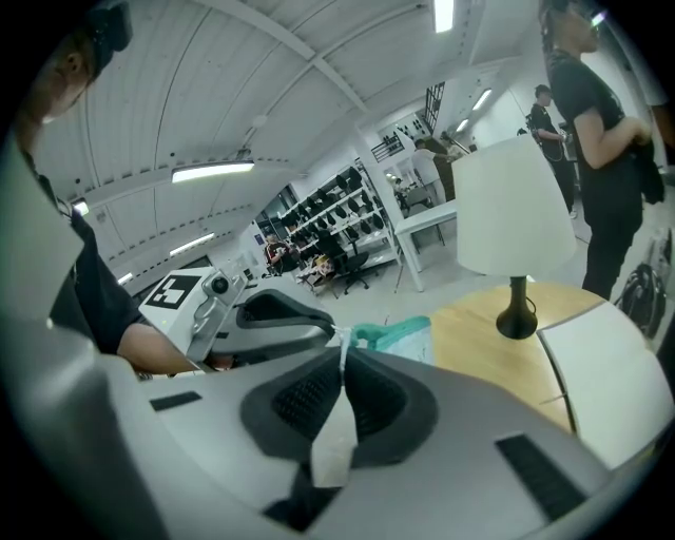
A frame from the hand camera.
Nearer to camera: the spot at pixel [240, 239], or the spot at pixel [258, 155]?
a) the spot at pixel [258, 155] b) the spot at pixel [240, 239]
a
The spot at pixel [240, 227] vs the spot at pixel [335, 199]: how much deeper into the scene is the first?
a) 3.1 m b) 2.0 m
b
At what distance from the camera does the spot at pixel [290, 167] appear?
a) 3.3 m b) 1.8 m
a
